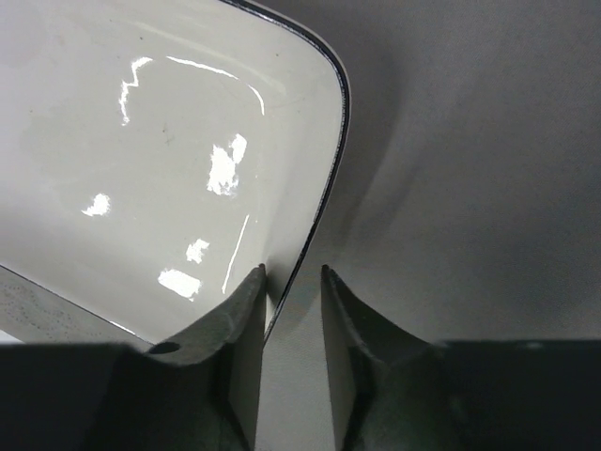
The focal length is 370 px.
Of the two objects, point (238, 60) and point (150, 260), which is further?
point (150, 260)

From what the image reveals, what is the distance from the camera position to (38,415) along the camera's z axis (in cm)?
3.0

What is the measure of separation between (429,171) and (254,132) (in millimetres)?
66

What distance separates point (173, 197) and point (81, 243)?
6.8cm

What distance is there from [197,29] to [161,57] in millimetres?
19

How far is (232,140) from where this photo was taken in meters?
0.14

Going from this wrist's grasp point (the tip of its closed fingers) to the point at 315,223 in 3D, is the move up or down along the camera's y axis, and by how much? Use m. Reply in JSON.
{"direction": "up", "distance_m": 0.022}

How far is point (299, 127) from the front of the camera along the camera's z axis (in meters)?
0.13

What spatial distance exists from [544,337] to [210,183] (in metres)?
0.15

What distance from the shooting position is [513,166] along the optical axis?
0.410 ft

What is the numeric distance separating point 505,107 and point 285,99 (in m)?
0.07

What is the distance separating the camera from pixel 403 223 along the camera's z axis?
14.6 centimetres

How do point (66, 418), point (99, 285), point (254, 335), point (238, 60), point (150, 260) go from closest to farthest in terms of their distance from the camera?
point (66, 418) → point (254, 335) → point (238, 60) → point (150, 260) → point (99, 285)

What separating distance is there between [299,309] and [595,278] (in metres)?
0.12

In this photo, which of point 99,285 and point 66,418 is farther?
point 99,285

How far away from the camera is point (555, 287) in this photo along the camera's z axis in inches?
5.47

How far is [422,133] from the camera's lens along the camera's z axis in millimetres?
129

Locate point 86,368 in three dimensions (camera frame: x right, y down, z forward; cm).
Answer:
(-1.9, 1.3, 3.3)

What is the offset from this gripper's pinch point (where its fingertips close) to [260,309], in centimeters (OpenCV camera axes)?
(-1.0, 0.6, -3.1)

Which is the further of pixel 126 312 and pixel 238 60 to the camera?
pixel 126 312

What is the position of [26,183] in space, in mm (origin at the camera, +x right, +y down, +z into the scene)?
(-137, -21, 182)

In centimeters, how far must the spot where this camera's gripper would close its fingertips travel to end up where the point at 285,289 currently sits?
2.4

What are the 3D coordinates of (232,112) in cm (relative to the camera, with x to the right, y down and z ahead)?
(-2.5, -4.2, 13.5)

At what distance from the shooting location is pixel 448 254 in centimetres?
14.6

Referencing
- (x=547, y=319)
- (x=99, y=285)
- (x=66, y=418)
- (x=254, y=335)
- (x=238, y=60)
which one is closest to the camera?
(x=66, y=418)

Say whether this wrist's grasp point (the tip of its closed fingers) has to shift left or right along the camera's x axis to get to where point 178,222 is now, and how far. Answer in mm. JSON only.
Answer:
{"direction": "left", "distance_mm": 52}

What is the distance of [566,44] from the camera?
10.6 cm
